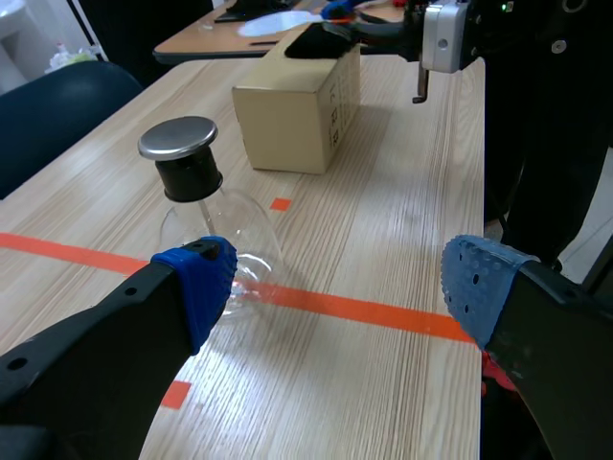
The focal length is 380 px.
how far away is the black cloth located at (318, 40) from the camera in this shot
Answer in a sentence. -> The camera depth at the black cloth located at (318, 40) is 43.9 cm.
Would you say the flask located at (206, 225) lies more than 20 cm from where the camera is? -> Yes.
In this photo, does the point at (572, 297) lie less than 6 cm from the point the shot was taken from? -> No.
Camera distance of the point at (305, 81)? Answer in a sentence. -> The range from the camera to the point at (305, 81) is 38.6 cm.
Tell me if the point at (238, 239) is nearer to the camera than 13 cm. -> No.
